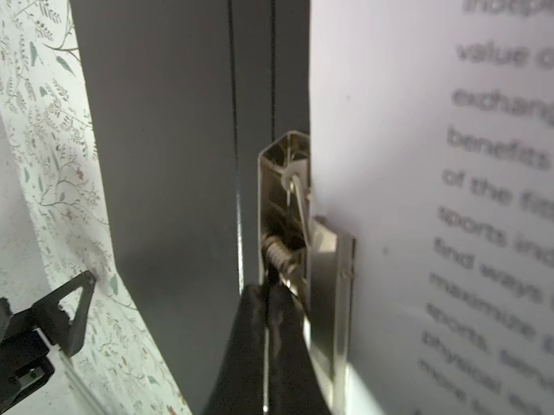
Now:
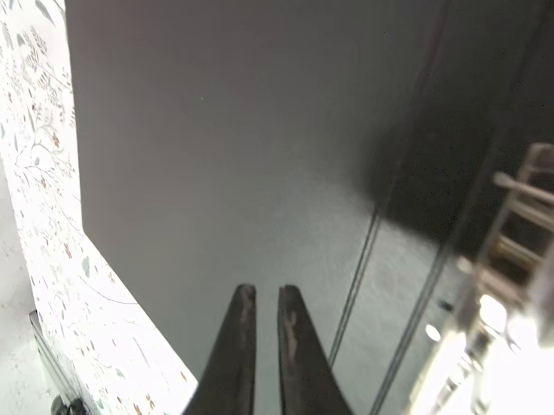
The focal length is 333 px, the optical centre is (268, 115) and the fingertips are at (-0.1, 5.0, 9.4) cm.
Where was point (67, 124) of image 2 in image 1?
[90, 157]
